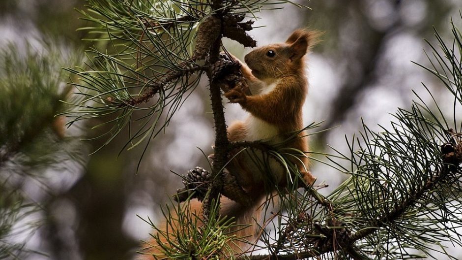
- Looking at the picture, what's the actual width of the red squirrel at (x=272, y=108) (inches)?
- 3.4 inches
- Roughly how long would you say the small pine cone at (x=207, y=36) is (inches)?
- 1.6 inches
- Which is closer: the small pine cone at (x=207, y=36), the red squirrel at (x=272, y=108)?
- the small pine cone
